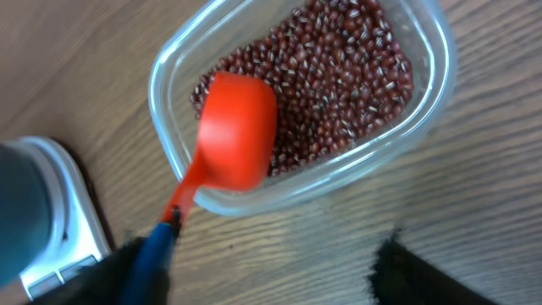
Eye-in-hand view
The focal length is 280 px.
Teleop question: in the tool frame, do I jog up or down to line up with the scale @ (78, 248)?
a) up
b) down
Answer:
b) down
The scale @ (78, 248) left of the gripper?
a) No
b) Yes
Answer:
b) Yes
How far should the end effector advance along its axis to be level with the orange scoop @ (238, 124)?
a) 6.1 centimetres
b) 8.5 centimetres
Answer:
a) 6.1 centimetres
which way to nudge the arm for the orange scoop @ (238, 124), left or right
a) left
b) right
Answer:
a) left
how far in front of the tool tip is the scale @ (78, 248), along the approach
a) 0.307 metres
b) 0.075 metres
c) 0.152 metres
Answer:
c) 0.152 metres
